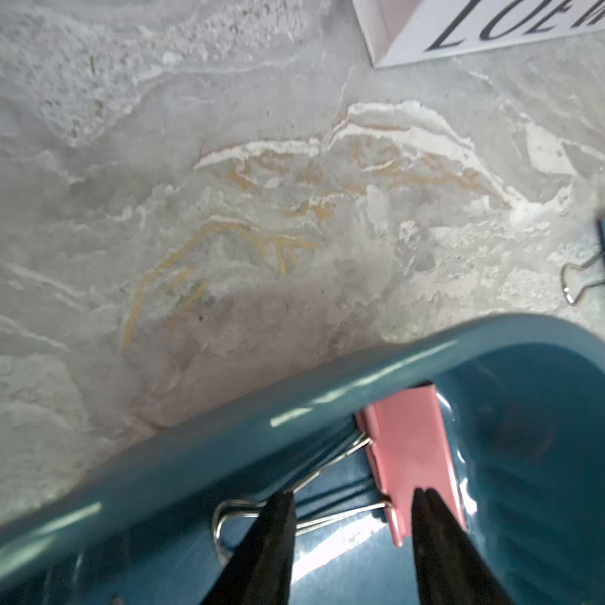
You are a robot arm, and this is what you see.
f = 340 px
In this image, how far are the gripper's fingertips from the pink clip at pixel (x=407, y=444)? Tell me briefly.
Close to 26 mm.

